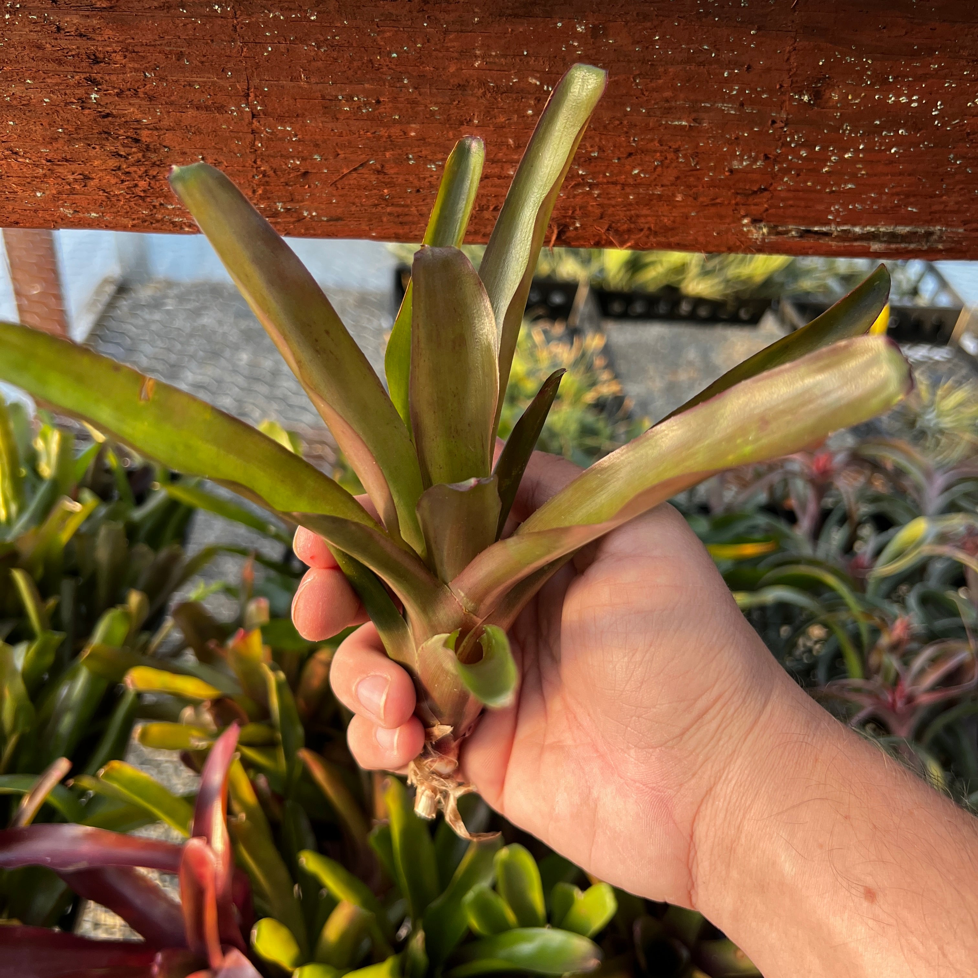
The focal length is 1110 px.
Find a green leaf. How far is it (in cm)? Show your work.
Position in the image: (698, 454)
Edge pixels: (456, 579), (898, 352)
Size in pixels = sqrt((898 - 456)^2 + (579 - 352)^2) = 497 px
Actual size ≈ 12.7 cm
Distance = focal length * actual size / size in pixels = 1110 * 12.7 / 497 = 28.4 cm
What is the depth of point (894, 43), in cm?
38.7
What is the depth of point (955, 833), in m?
0.362
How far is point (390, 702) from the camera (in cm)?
38.5
